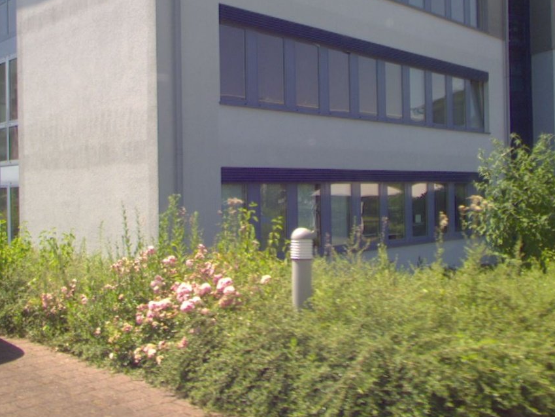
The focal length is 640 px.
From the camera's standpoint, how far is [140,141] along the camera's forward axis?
1211cm

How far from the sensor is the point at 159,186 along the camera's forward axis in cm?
1179

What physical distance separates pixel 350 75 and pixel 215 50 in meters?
4.83

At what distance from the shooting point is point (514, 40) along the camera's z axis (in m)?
25.5

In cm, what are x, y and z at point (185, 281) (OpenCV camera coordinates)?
(-94, 70, 647)

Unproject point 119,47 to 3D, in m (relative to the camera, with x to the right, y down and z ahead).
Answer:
(-3.16, -3.09, 12.49)

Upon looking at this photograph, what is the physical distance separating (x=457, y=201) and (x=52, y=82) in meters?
15.0

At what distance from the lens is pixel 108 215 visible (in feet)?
42.4

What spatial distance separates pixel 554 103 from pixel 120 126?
18230 mm

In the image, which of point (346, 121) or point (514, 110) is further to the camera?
point (514, 110)

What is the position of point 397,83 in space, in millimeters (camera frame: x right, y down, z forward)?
(3285, -3325, 17993)

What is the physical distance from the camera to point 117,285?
7392mm

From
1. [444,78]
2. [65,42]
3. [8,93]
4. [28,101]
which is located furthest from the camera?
[444,78]

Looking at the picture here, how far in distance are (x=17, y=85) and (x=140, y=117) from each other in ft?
22.8

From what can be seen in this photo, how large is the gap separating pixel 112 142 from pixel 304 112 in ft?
14.9

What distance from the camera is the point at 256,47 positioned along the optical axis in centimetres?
1382

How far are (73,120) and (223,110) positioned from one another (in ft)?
11.5

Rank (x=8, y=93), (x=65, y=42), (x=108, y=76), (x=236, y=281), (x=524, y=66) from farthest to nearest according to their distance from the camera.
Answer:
(x=524, y=66), (x=8, y=93), (x=65, y=42), (x=108, y=76), (x=236, y=281)

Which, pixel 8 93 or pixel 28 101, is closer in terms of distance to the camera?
pixel 28 101

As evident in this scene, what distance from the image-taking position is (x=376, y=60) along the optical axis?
1736 cm

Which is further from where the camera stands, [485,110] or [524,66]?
[524,66]

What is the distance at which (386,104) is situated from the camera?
17637 mm

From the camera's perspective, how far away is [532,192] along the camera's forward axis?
33.0 feet
